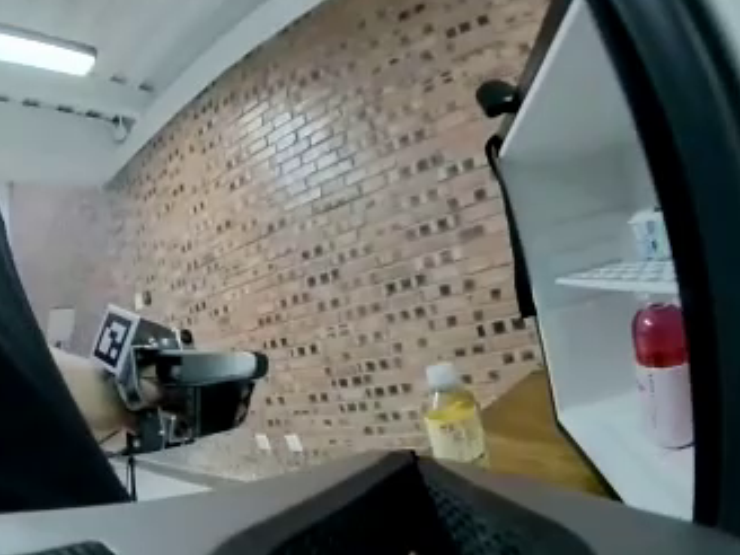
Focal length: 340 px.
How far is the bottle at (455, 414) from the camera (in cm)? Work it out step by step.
True size ≈ 6.3 cm
Edges: (424, 420), (480, 410)
Size in the image = √((480 - 424)² + (420 - 410)²) = 57 px
Distance from the camera = focal length × true size / size in the image = 340 × 6.3 / 57 = 37.6 cm
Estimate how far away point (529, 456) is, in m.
0.50
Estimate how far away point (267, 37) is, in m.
1.50
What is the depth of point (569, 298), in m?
0.50
